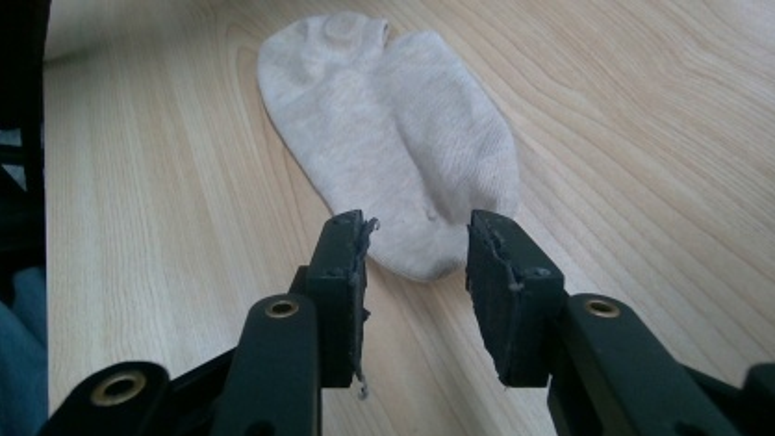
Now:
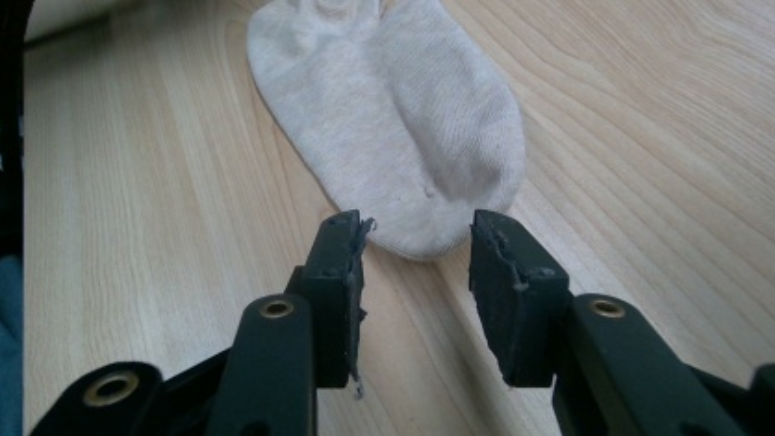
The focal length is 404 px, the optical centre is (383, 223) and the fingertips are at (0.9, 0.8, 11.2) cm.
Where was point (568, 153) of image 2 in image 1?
[561, 178]
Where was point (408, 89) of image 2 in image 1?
[411, 119]
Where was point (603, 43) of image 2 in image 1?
[594, 74]
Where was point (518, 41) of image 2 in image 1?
[514, 71]
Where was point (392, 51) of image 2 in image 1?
[396, 81]
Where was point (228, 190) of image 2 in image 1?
[241, 211]
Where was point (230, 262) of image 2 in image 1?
[244, 280]
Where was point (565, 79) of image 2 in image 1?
[558, 107]
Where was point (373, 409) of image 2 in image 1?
[378, 418]
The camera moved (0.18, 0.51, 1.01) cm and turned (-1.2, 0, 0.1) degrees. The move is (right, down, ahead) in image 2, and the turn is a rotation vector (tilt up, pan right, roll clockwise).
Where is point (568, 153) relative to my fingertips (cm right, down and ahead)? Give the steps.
Match in image 1: (561, 178)
Lens distortion: small
Corrected for the turn = (561, 178) rotated by (1.2, 0, -0.1) degrees = (561, 169)
Disparity in y = 169 - 153 = 16 px
Pixels from centre = 169 - 223 = -54 px
Depth = (focal length × move down - pixels from centre × move ahead) / disparity = (404 × 0.51 - (-54) × 1.01) / 16 = (206.04 - (-54.54)) / 16 = 260.58 / 16 = 16.3 cm
Right of the camera = (x - centre x) × depth / focal length = (568 - 383) × 16.3 / 404 = 7.5 cm
Down from the camera = (y - centre y) × depth / focal length = (153 - 223) × 16.3 / 404 = -2.8 cm
Offset = (right, down, depth) - fingertips = (7.5, -2.8, 16.3) - (0.9, 0.8, 11.2) = (6.6, -3.6, 5.1) cm
If I closed now, would that point be between the fingertips? no
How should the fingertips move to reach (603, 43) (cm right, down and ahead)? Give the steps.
Match in image 1: (594, 74)
Lens distortion: small
Corrected for the turn = (594, 74) rotated by (1.2, 0, -0.1) degrees = (595, 64)
Disparity in y = 64 - 43 = 21 px
Pixels from centre = 64 - 223 = -159 px
Depth = (focal length × move down - pixels from centre × move ahead) / disparity = (404 × 0.51 - (-159) × 1.01) / 21 = (206.04 - (-160.59)) / 21 = 366.63 / 21 = 17.5 cm
Right of the camera = (x - centre x) × depth / focal length = (603 - 383) × 17.5 / 404 = 9.5 cm
Down from the camera = (y - centre y) × depth / focal length = (43 - 223) × 17.5 / 404 = -7.8 cm
Offset = (right, down, depth) - fingertips = (9.5, -7.8, 17.5) - (0.9, 0.8, 11.2) = (8.6, -8.6, 6.3) cm
If I closed now, would that point be between the fingertips? no
